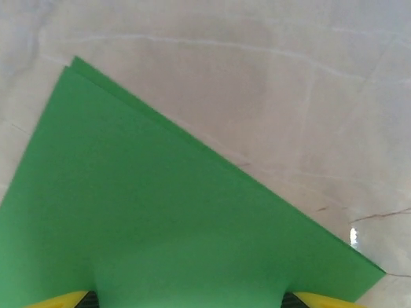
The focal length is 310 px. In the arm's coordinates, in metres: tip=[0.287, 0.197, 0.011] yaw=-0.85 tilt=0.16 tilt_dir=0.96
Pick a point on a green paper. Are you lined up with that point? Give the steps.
Green paper: pixel (160, 204)
Going straight down, the gripper lands at: (192, 305)
Offset right in the picture ≈ -0.008 m
Offset up in the picture ≈ 0.033 m
Picture right, in the arm's axes = (cos(yaw), sin(yaw)) = (cos(-0.85), sin(-0.85)) = (0.660, -0.751)
Picture up, in the arm's axes = (-sin(yaw), cos(yaw)) = (0.751, 0.660)
Move = offset right × picture right + offset up × picture up = -0.008 × (0.660, -0.751) + 0.033 × (0.751, 0.660) = (0.020, 0.028) m
New position = tip + move = (0.287, 0.197) + (0.020, 0.028) = (0.307, 0.225) m
Distance to move = √(0.020² + 0.028²) = 0.034 m
Lined up (within 0.02 m)? 0.034 ≥ 0.02, so no
